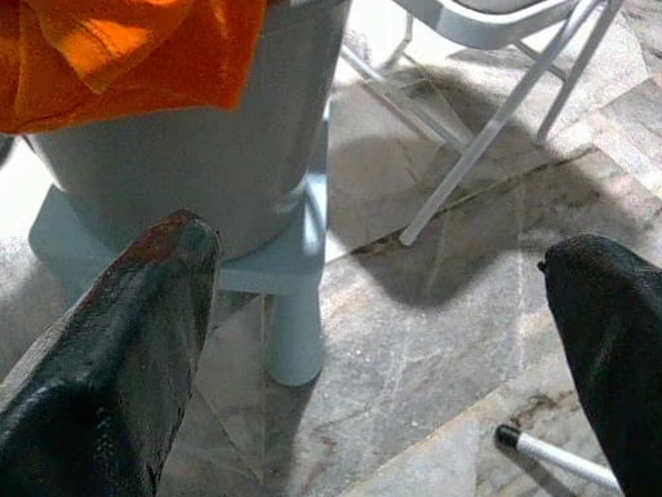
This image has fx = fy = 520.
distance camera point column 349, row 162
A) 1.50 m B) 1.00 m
B) 1.00 m
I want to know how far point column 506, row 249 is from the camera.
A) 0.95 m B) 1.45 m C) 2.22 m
A) 0.95 m
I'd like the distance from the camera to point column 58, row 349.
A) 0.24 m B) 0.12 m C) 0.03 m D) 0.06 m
D) 0.06 m
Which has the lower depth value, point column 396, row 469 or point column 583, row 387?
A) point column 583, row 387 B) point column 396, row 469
A) point column 583, row 387
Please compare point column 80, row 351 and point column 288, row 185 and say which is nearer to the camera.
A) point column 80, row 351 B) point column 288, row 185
A) point column 80, row 351
